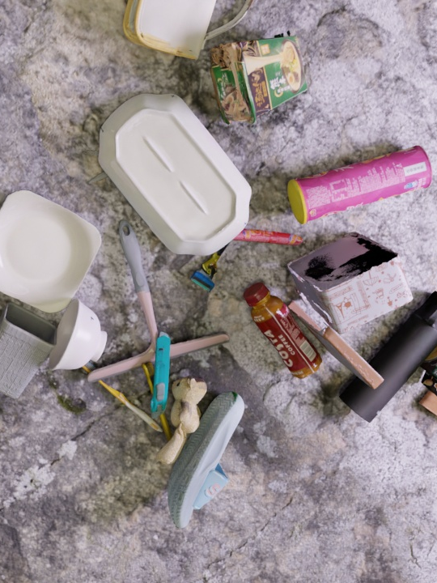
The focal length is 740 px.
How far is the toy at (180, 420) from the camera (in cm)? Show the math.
Edge pixels: (191, 377), (171, 464)
Real size parallel to the image plane ≈ 14.8 cm
Size in the image = sqrt((191 - 171)^2 + (464 - 377)^2) = 89 px
Distance from the camera = focal length * real size / size in the image = 740 * 14.8 / 89 = 123.1 cm
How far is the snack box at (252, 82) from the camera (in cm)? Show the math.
Edge pixels: (214, 87), (304, 70)
Real size parallel to the image plane ≈ 13.3 cm
Size in the image = sqrt((304 - 214)^2 + (87 - 70)^2) = 92 px
Distance from the camera = focal length * real size / size in the image = 740 * 13.3 / 92 = 107.0 cm
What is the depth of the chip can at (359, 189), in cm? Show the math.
Edge pixels: (289, 204), (430, 163)
Real size parallel to the image plane ≈ 22.8 cm
Size in the image = sqrt((430 - 289)^2 + (204 - 163)^2) = 147 px
Distance from the camera = focal length * real size / size in the image = 740 * 22.8 / 147 = 114.8 cm
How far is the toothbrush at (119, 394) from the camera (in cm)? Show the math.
Edge pixels: (85, 364), (158, 431)
Real size parallel to the image plane ≈ 16.6 cm
Size in the image = sqrt((158 - 85)^2 + (431 - 364)^2) = 99 px
Distance from the camera = focal length * real size / size in the image = 740 * 16.6 / 99 = 124.1 cm
